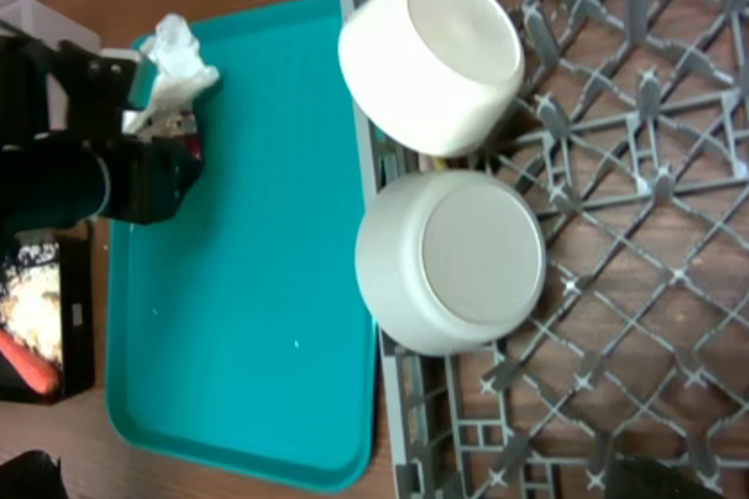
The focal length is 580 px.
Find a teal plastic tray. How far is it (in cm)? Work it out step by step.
Location: (240, 328)
Opposite edges: (237, 470), (250, 11)
Apparent span = sqrt((250 - 237)**2 + (470 - 11)**2) = 459 px
Real span ~ 41.4 cm
Distance = focal length * real span / apparent span = 580 * 41.4 / 459 = 52.3 cm
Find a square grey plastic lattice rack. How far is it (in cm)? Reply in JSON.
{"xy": [724, 279], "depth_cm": 35.2}
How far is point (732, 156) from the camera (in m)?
0.34
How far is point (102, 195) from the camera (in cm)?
42.7
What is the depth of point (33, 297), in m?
0.67
